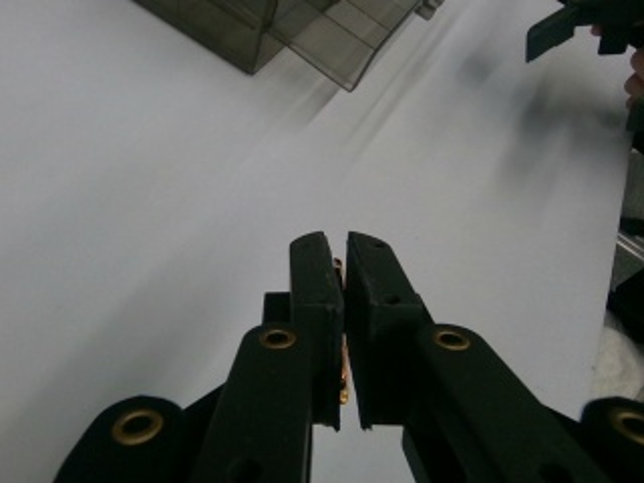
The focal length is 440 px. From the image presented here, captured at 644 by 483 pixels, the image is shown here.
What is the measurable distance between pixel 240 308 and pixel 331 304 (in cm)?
14.9

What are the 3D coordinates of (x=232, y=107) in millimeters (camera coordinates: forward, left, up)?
(277, 58, 86)

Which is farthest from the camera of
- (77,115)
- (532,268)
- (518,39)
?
(518,39)

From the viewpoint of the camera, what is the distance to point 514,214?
12.40 inches

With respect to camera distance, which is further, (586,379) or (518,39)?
(518,39)

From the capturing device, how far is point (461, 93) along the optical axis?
36.0 cm

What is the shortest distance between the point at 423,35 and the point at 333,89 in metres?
0.12

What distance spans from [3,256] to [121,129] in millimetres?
93

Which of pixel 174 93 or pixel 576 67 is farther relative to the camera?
pixel 576 67

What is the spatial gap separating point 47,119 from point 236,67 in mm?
123

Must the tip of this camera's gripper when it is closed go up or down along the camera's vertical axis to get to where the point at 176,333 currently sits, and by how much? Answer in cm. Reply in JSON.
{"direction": "down", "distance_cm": 3.6}

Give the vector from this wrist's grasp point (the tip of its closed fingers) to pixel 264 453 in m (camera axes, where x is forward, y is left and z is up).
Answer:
(-0.064, 0.010, -0.017)

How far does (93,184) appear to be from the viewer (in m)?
0.22

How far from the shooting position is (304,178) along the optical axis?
271 millimetres

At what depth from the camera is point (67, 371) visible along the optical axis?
0.598 ft

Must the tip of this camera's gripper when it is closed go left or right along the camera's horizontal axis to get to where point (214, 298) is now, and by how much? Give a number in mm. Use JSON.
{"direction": "left", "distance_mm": 58}

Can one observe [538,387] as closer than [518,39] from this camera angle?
Yes

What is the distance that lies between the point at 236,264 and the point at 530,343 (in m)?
0.18

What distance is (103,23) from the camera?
0.905 ft

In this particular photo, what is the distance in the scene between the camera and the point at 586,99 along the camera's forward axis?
0.41m

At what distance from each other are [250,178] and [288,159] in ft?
0.10

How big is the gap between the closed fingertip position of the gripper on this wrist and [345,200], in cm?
16.3

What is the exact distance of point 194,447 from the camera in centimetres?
5.7

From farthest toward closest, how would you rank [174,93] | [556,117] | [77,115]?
[556,117], [174,93], [77,115]

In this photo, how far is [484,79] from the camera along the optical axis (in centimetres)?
37.7

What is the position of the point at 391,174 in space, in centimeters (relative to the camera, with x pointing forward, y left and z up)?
(29.5, -4.6, 4.5)

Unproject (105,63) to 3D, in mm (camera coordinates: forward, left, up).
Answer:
(261, 134, 110)
